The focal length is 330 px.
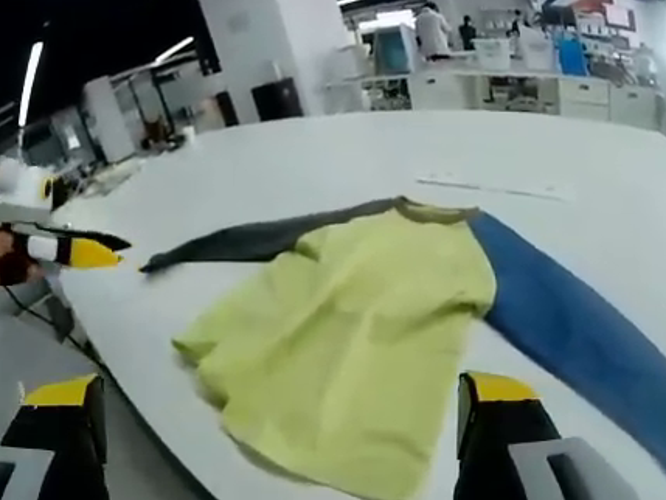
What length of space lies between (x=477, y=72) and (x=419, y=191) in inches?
77.67

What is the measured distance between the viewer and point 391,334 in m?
0.315

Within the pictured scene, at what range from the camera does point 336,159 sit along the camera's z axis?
802mm

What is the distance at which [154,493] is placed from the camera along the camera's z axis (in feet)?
0.653

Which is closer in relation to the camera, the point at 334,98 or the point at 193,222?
the point at 193,222

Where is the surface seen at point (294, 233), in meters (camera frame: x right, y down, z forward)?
(-0.060, -0.025, 0.506)

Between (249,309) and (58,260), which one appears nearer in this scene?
(58,260)

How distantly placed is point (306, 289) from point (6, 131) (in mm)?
8133

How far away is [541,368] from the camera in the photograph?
242 mm

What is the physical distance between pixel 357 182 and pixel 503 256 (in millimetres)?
359

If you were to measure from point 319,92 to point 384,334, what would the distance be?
9.975 ft

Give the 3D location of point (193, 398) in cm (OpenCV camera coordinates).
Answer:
(-13.6, 15.3, 28.7)

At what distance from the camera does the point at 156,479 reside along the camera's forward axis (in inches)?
8.32

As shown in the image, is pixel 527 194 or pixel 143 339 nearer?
pixel 143 339

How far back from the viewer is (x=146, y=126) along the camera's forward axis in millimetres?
7012

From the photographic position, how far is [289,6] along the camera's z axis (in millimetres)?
2414

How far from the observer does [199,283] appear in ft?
1.515

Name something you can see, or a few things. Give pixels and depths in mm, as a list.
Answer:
- garment [356, 329]: 304 mm
